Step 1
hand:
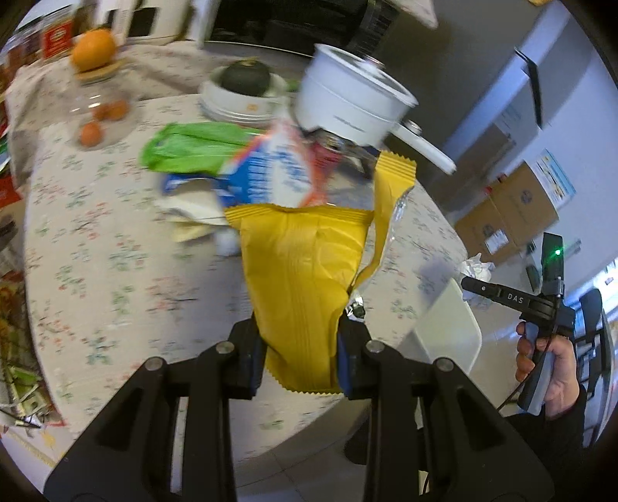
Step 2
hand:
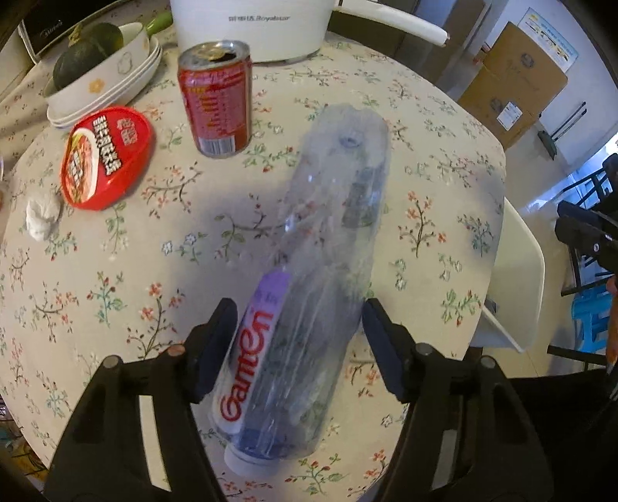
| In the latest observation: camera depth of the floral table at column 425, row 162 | 208 mm |
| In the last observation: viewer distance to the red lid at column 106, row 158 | 137 mm |
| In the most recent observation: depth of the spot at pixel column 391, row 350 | 76 mm |
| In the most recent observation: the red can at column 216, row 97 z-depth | 120 mm |
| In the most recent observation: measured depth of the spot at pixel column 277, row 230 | 162 mm |
